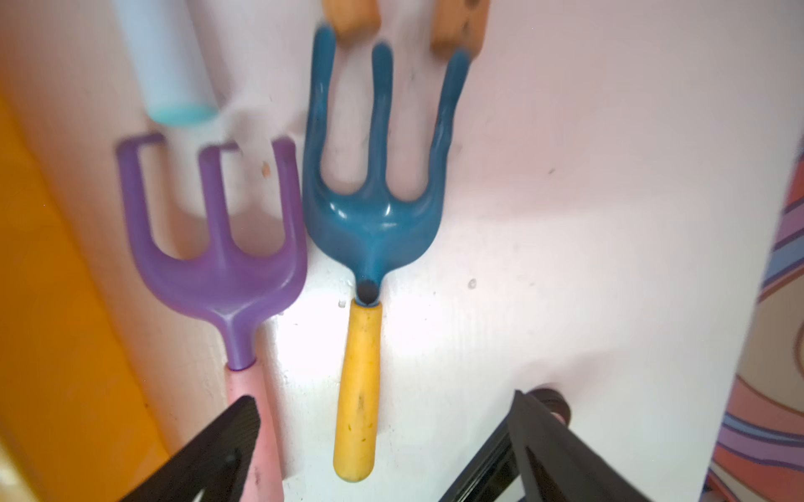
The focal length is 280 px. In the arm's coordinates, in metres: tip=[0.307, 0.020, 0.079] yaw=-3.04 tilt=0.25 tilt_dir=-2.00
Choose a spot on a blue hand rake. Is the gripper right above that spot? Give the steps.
Blue hand rake: pixel (369, 218)
Where the gripper would land: (380, 329)
Error right in the picture ≈ -0.004 m
Error up in the picture ≈ 0.055 m
Picture right, in the arm's axes = (cos(yaw), sin(yaw)) = (cos(-3.04), sin(-3.04)) = (-0.995, -0.101)
Picture up, in the arm's axes = (-sin(yaw), cos(yaw)) = (0.101, -0.995)
Move = error right × picture right + error up × picture up = -0.004 × (-0.995, -0.101) + 0.055 × (0.101, -0.995) = (0.010, -0.054) m
New position = tip + move = (0.307, 0.020) + (0.010, -0.054) = (0.317, -0.034) m
Length of the move = √(0.010² + (-0.054)²) = 0.055 m
Lined up (within 0.02 m)? 0.055 ≥ 0.02, so no
